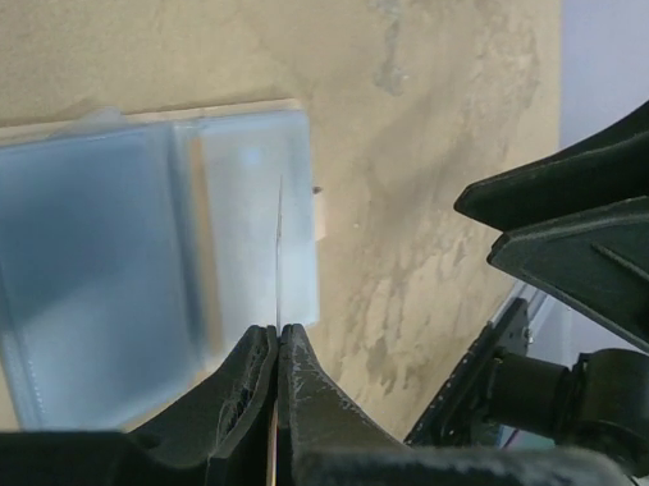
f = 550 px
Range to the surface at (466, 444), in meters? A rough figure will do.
About 0.45m.
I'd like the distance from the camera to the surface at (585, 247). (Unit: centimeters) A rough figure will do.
About 20cm.
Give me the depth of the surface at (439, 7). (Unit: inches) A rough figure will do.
About 14in.
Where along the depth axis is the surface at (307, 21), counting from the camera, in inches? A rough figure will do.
About 10in.
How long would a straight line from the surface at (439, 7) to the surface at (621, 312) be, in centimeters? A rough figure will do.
About 22cm.
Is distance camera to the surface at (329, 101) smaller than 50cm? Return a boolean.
True
